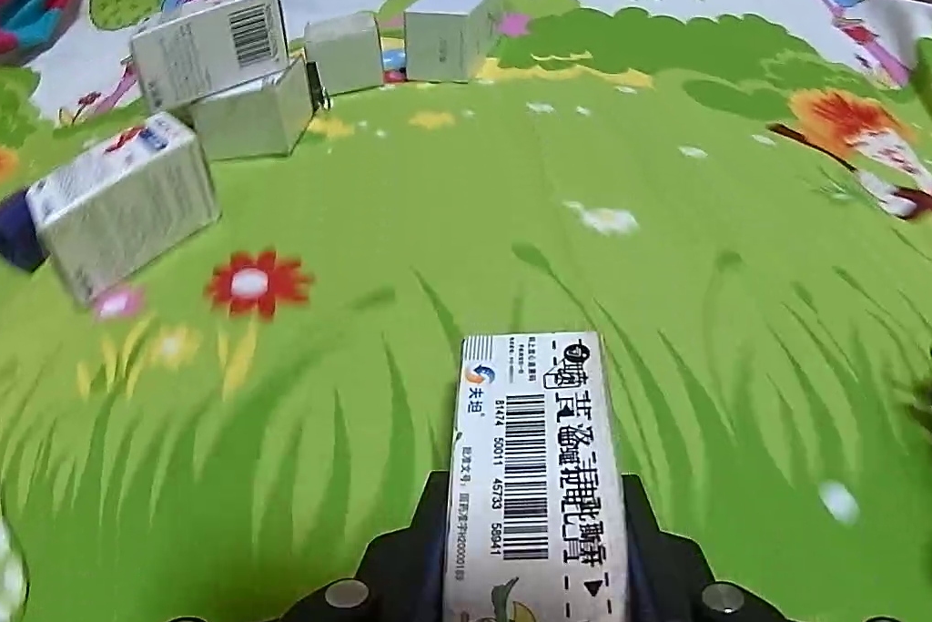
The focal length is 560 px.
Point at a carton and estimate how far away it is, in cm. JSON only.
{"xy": [537, 496], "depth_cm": 10.3}
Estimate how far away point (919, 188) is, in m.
0.253
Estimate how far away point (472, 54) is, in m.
0.275
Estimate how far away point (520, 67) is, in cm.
29.5
